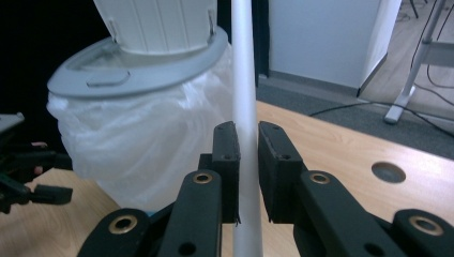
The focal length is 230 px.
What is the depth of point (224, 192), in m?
0.079
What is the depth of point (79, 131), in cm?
21.5
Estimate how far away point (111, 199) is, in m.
0.416
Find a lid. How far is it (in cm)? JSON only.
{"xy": [104, 72], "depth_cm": 21.8}
